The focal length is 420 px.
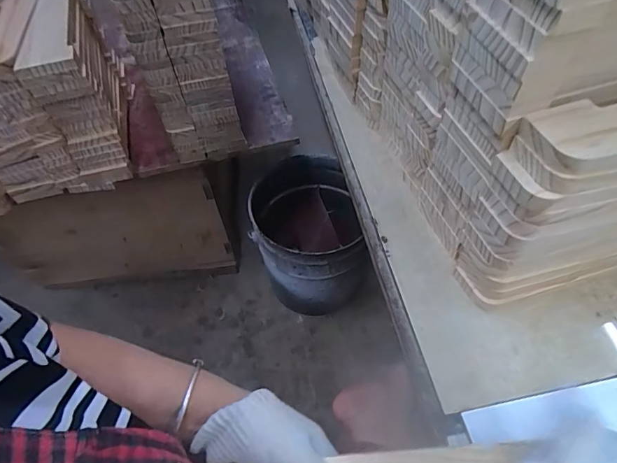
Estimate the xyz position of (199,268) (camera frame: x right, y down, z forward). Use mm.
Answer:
(-314, 106, 1212)

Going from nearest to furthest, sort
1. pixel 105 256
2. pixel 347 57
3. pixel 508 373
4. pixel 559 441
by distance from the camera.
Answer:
pixel 559 441
pixel 508 373
pixel 347 57
pixel 105 256

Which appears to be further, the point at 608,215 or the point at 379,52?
the point at 379,52

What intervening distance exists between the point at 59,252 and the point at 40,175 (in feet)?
1.286

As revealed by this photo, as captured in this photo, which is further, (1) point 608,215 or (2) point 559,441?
(1) point 608,215

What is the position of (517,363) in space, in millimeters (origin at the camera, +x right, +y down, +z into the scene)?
(186, 118, 375)

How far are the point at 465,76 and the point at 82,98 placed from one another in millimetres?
582

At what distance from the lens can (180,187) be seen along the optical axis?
97.1cm

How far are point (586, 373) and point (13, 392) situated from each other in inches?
16.66

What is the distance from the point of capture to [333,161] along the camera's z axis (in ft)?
3.496

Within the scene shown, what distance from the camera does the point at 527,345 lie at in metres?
0.384

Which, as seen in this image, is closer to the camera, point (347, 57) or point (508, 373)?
point (508, 373)

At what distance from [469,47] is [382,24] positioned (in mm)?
180

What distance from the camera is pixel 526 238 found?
324 millimetres

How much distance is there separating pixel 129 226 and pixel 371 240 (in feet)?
2.556

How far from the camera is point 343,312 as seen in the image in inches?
44.09

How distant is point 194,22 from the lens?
0.633 meters

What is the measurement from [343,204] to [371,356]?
410 millimetres

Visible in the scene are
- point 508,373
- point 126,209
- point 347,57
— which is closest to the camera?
point 508,373

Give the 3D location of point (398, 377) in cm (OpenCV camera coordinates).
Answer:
(12.0, 19.6, 56.4)

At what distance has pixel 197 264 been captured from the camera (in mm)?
1202

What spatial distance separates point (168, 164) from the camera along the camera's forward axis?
81.9 cm

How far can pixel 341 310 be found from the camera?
112.6 cm
